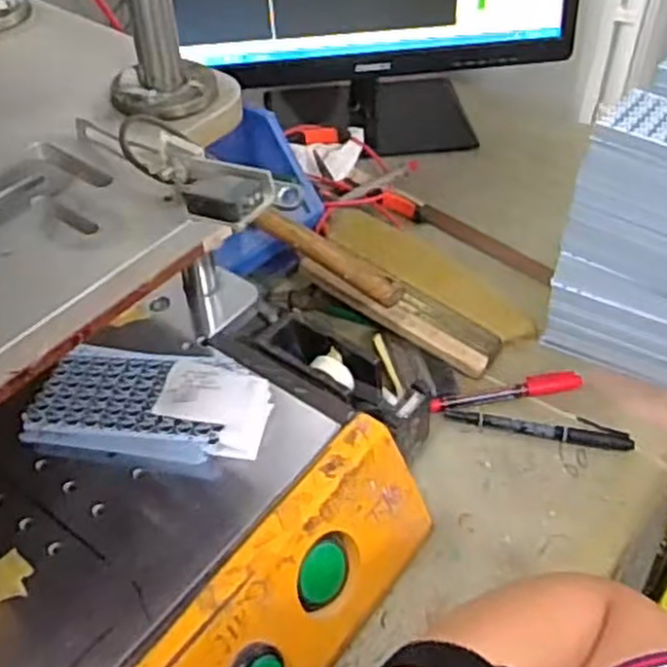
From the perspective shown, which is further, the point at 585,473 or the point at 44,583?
the point at 585,473

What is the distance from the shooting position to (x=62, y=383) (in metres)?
0.498

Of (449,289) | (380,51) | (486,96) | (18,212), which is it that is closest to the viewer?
(18,212)

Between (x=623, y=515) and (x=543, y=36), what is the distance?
0.523m

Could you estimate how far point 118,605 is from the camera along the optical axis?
1.346 ft

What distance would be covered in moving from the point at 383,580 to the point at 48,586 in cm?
19.6

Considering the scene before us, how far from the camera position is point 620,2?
895mm

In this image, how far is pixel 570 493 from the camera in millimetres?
548

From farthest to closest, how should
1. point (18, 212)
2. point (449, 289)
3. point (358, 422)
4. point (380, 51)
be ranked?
point (380, 51)
point (449, 289)
point (358, 422)
point (18, 212)

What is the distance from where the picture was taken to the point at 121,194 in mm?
397

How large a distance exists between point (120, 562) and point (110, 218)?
0.186 m

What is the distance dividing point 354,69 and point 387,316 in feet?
1.045

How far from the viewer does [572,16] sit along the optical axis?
803 mm

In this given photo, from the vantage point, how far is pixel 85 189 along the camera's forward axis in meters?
0.400

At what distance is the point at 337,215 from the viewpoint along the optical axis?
0.699 m

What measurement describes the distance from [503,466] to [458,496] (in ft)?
0.144

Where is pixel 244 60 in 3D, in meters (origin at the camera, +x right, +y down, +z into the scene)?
(-0.091, -0.281, 0.794)

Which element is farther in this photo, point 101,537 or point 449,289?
point 449,289

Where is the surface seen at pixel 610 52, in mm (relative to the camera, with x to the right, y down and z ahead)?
(344, -350, 940)

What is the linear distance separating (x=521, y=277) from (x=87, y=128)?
421 mm

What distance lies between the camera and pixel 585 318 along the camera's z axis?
599 mm

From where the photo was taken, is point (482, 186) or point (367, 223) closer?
point (367, 223)

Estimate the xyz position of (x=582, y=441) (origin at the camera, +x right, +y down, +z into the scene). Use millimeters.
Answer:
(187, 81, 572)
